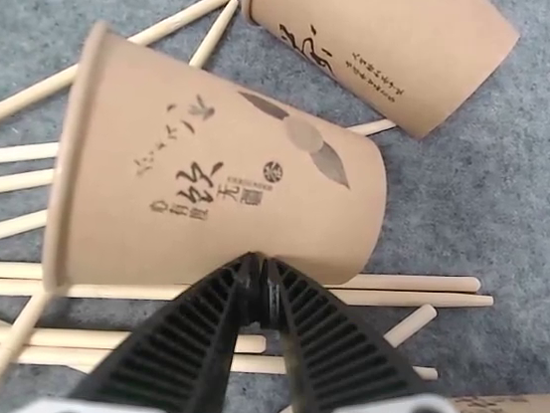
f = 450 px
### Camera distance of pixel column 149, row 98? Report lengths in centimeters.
10.4

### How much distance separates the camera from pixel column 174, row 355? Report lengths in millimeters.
92

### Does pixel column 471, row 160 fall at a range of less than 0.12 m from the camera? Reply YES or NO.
NO

